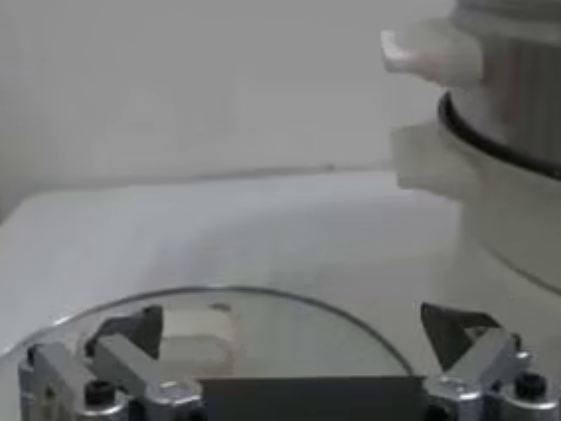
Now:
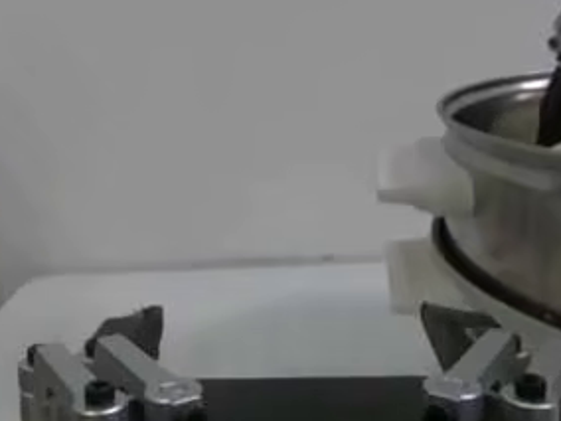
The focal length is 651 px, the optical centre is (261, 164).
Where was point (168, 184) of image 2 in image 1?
[168, 97]
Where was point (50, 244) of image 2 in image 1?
[50, 160]
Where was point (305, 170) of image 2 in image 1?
[305, 80]
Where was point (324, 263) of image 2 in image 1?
[326, 174]
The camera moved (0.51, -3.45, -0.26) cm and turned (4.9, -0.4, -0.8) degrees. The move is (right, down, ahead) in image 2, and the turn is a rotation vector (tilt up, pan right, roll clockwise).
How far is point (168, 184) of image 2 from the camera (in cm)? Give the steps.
In image 1: (168, 97)
Lens distortion: small
With the camera's turn undone = (168, 97) rotated by (-4.9, 0.4, 0.8) degrees = (174, 152)
Disparity in y = 152 − 184 = -32 px
Pixels from centre = 152 − 164 = -12 px
Depth = (focal length × move down − pixels from centre × move ahead) ÷ disparity = (651 × (-3.45) − (-12) × (-0.26)) ÷ (-32) = (-2245.95 − 3.12) ÷ (-32) = -2249.07 ÷ (-32) = 70.3 cm
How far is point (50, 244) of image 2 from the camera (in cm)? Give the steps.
In image 1: (50, 160)
Lens distortion: small
With the camera's turn undone = (50, 160) rotated by (-4.9, 0.4, 0.8) degrees = (54, 213)
Disparity in y = 213 − 244 = -31 px
Pixels from centre = 213 − 164 = 49 px
Depth = (focal length × move down − pixels from centre × move ahead) ÷ disparity = (651 × (-3.45) − 49 × (-0.26)) ÷ (-31) = (-2245.95 − (-12.74)) ÷ (-31) = -2233.21 ÷ (-31) = 72.0 cm
